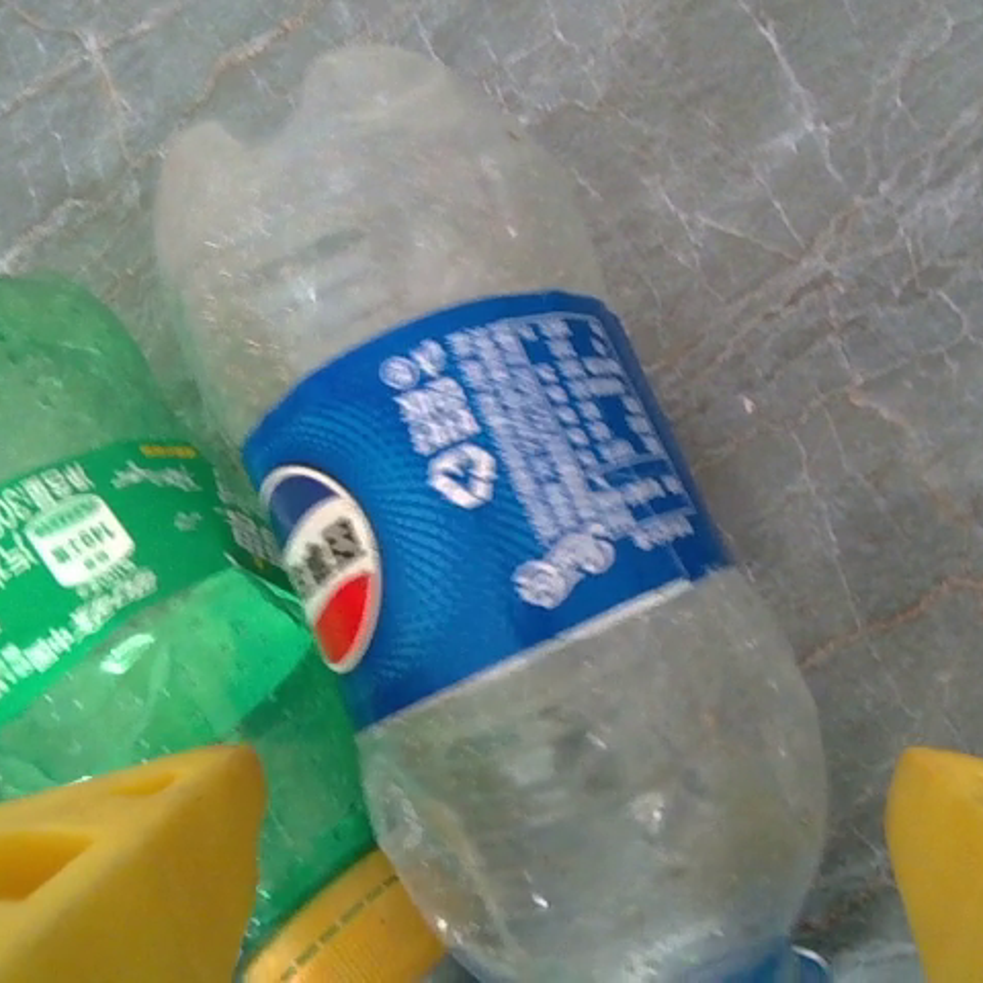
<question>Which should a helper touch first if told to work through the objects from right to left in this photo, the blue label at <504, 556> or the green bottle at <95, 596>?</question>
<answer>the blue label</answer>
<question>If objects are stored in an array ordered by image column, with index 0 at the left, which gets the last index: the green bottle at <95, 596> or the blue label at <504, 556>?</question>
<answer>the blue label</answer>
